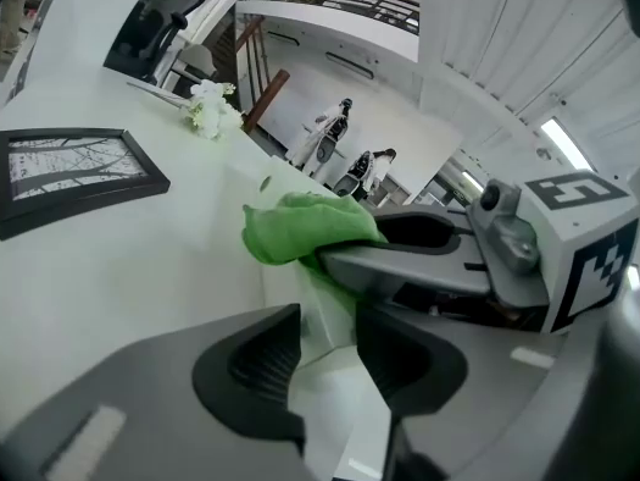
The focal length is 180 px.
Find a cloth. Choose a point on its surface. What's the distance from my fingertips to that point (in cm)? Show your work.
Where the fingertips would meet: pixel (341, 298), depth: about 11.0 cm
Cloth: pixel (304, 227), depth: about 10.3 cm
Forward = object depth - fingertip depth = 10.3 - 11.0 = -0.7 cm
Right of the fingertips: about -2.2 cm
Down from the fingertips: about -4.6 cm
Straight-line distance = sqrt(forward^2 + right^2 + down^2) = sqrt((-0.7)^2 + (-2.2)^2 + (-4.6)^2) = 5.1 cm
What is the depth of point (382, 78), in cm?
319.7
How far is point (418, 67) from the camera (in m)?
2.029
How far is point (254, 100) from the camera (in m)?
2.921
